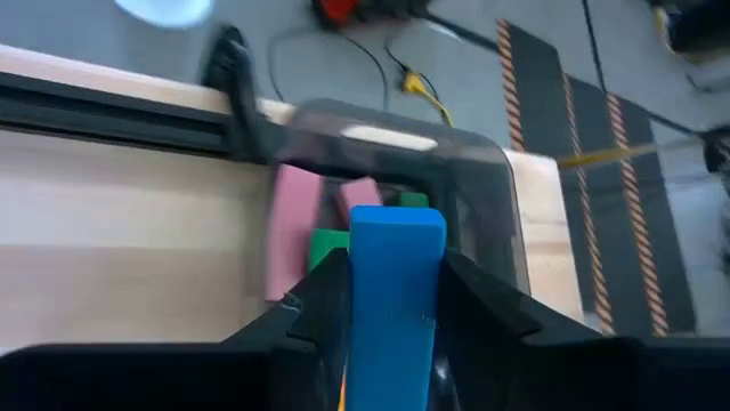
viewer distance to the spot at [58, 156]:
0.6 ft
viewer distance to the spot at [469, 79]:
5.4 ft
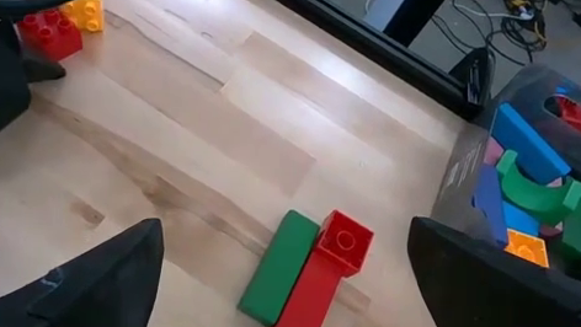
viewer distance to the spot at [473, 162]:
1.0 ft
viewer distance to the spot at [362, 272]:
0.9 ft
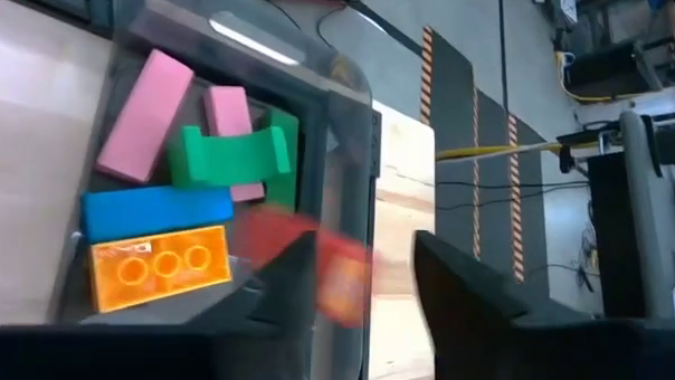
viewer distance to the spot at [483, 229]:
7.0 ft
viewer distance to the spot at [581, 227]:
10.6 ft
